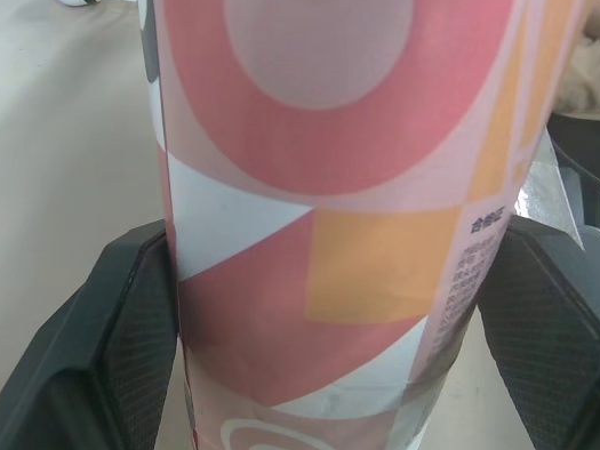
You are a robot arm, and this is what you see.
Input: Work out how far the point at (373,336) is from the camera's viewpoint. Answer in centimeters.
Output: 6.4 cm.
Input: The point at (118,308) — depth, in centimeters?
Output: 6.2 cm.
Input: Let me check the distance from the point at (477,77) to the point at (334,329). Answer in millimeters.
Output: 37 mm.
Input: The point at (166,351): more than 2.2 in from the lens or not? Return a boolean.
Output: True
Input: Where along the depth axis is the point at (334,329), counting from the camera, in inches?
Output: 2.5 in.
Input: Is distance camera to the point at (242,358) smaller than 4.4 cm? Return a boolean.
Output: False
